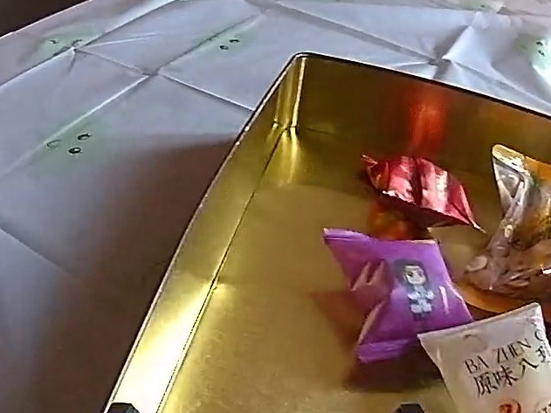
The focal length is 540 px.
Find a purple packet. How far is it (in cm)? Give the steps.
Position in the image: (400, 285)
Endpoints: (352, 295), (446, 269)
Size in pixels = sqrt((446 - 352)^2 + (295 - 269)^2) = 98 px
Real size ≈ 4.0 cm
Distance from the camera = focal length * real size / size in pixels = 540 * 4.0 / 98 = 22.0 cm
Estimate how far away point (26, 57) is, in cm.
37.0
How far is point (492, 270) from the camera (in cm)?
23.6
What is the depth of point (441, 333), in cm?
18.9
